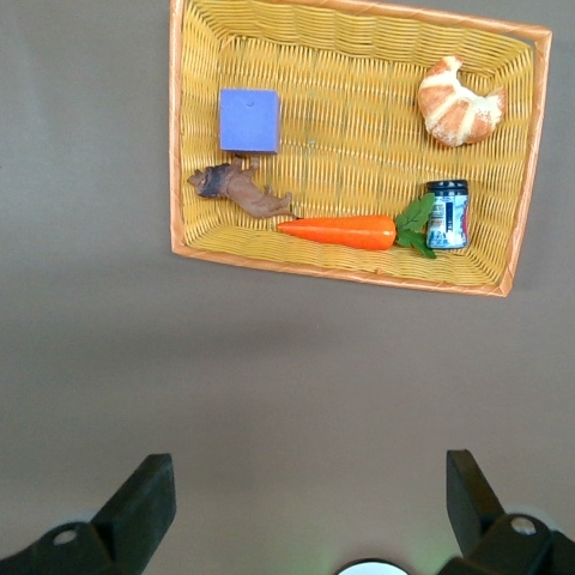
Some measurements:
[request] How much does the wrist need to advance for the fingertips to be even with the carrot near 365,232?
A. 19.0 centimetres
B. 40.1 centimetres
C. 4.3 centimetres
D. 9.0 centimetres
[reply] B. 40.1 centimetres
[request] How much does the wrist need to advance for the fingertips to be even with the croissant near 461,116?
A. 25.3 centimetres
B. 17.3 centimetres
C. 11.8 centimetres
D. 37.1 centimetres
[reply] D. 37.1 centimetres
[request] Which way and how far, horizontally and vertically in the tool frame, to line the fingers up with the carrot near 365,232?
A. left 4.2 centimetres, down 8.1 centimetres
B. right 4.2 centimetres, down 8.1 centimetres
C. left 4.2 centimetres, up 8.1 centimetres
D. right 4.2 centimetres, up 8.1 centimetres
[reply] D. right 4.2 centimetres, up 8.1 centimetres
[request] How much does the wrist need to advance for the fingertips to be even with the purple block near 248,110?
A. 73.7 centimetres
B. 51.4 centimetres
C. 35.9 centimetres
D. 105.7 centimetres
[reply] C. 35.9 centimetres
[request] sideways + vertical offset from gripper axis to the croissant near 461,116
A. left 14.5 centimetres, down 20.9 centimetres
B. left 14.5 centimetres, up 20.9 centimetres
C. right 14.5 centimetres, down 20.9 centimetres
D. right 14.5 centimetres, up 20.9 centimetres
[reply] D. right 14.5 centimetres, up 20.9 centimetres
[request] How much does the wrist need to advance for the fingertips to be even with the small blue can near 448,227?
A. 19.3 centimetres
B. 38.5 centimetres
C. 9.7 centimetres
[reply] B. 38.5 centimetres
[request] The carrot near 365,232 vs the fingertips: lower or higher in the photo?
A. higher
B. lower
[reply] A. higher
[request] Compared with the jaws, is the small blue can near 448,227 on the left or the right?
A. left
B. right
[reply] B. right
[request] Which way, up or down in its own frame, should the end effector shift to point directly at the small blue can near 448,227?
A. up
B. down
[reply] A. up
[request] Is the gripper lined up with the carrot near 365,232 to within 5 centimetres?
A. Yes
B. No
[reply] B. No
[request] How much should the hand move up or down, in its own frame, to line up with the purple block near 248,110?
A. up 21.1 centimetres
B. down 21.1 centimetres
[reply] A. up 21.1 centimetres
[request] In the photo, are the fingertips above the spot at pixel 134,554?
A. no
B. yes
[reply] B. yes
